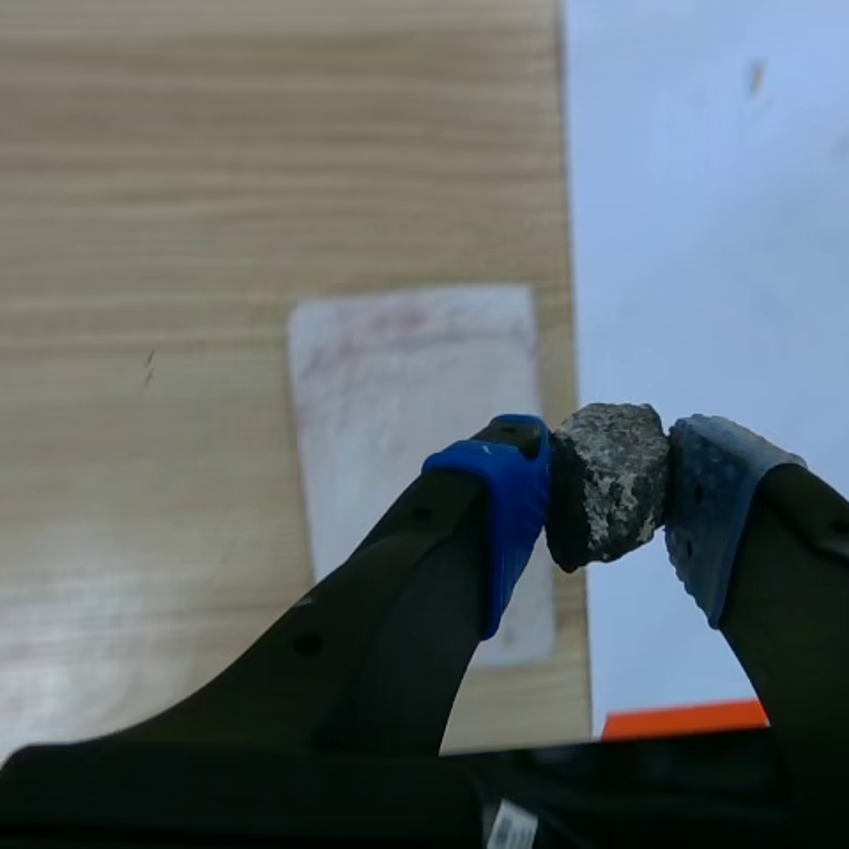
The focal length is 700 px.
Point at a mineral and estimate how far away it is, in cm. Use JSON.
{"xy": [609, 480], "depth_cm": 13.3}
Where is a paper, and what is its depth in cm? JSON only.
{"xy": [807, 267], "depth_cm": 19.0}
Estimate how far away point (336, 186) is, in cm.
17.9
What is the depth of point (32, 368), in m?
0.18
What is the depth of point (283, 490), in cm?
19.0
